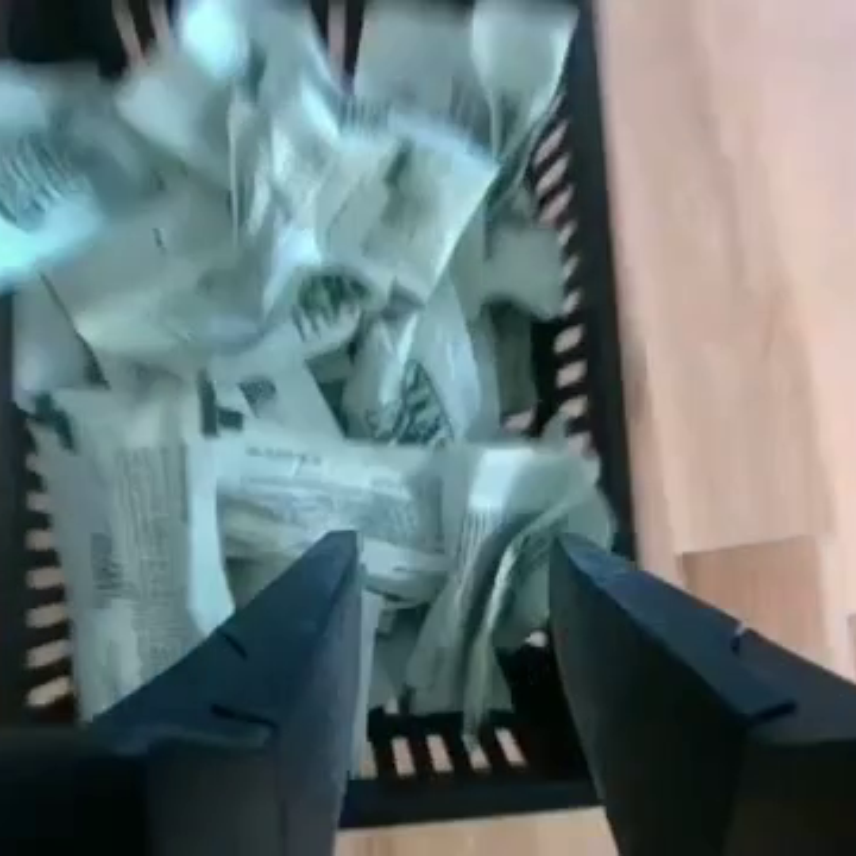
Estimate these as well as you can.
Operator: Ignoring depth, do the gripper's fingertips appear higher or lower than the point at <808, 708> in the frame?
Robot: The gripper's fingertips are higher in the frame.
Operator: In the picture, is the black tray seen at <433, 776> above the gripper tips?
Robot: No.
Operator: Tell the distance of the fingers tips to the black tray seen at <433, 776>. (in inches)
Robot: Measured at the fingertips, my distance to the black tray seen at <433, 776> is 2.1in.
